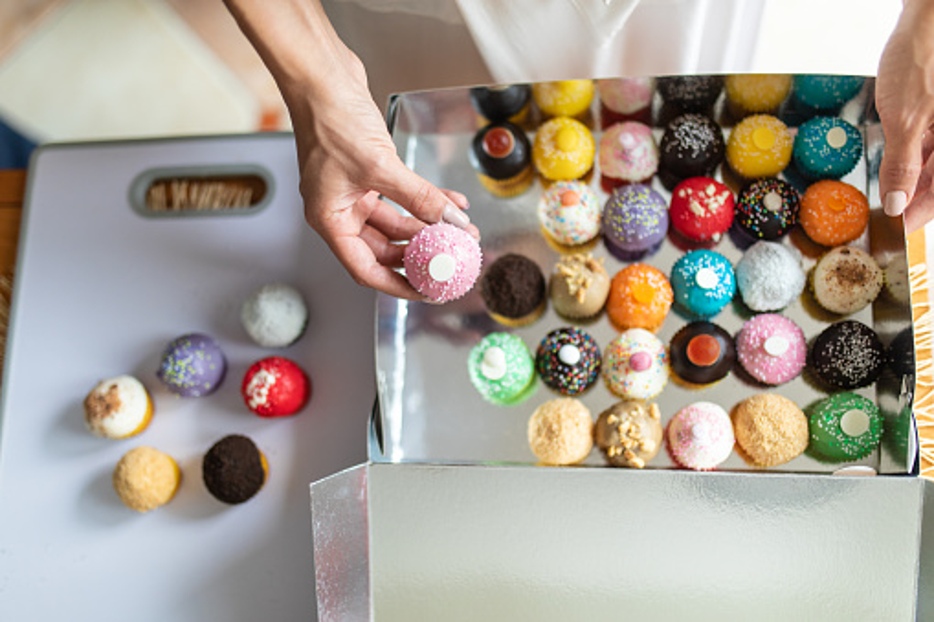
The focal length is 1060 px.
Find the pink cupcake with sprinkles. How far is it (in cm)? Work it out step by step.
Location: (443, 261)
Endpoints: (415, 288), (470, 235)
Apparent span = √((470 − 415)² + (288 − 235)²) = 76 px
True span ≈ 4.2 cm
Distance from the camera = focal length × true span / apparent span = 1060 × 4.2 / 76 = 58.6 cm
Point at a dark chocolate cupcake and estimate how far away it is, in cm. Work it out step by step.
Location: (690, 149)
Endpoints: (663, 182), (714, 122)
Apparent span = √((714 − 663)² + (182 − 122)²) = 79 px
True span ≈ 4.8 cm
Distance from the camera = focal length × true span / apparent span = 1060 × 4.8 / 79 = 64.4 cm
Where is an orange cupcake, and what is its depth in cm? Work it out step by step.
Location: (833, 213)
Endpoints: (800, 210), (868, 217)
Apparent span = √((868 − 800)² + (217 − 210)²) = 68 px
True span ≈ 4.0 cm
Distance from the camera = focal length × true span / apparent span = 1060 × 4.0 / 68 = 62.4 cm
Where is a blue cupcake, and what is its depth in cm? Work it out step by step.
Location: (826, 149)
Endpoints: (793, 156), (861, 140)
Apparent span = √((861 − 793)² + (156 − 140)²) = 70 px
True span ≈ 4.2 cm
Distance from the camera = focal length × true span / apparent span = 1060 × 4.2 / 70 = 63.6 cm
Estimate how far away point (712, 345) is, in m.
0.611
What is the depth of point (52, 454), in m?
0.677
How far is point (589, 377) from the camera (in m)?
0.631
